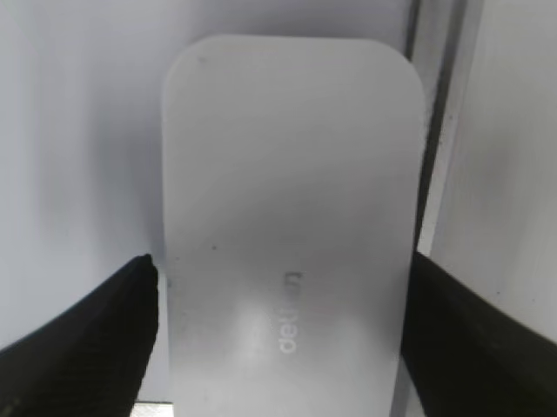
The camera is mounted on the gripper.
- Calculate the distance from the spot at pixel <15, 71> to the spot at pixel <326, 193>. I need it in m.
= 0.105
- The spot at pixel <249, 376> is how far from the camera, in m?
= 0.109
- How far is the spot at pixel <332, 264> from the spot at pixel <249, 376>, in m?
= 0.036
- Determine the distance from the spot at pixel <404, 262> to the spot at pixel <21, 362>. I need it in m.
= 0.080
- depth of the spot at pixel <332, 264>
I need it in m.
= 0.102
- Quick one: the spot at pixel <21, 362> nearer the lens than the spot at pixel <306, 160>?
= Yes
- Tell me whether the spot at pixel <326, 193> is closer to the camera than the spot at pixel <15, 71>.
= Yes
- Let me know whether the spot at pixel <404, 262> is farther from the camera than 0.2 m.
= No
